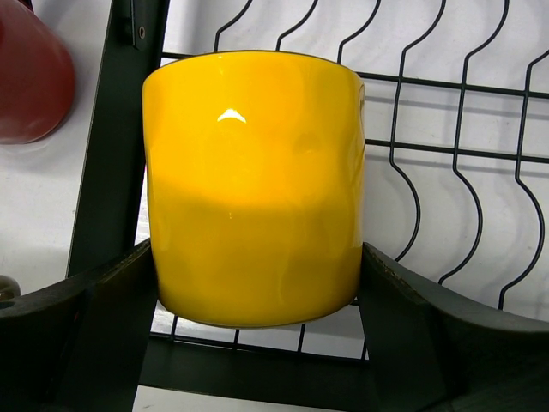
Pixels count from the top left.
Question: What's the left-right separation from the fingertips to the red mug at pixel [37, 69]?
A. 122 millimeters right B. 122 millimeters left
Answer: B

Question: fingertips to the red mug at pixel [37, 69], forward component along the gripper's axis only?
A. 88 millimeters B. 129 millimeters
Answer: A

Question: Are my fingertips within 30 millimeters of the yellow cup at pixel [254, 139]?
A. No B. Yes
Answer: A

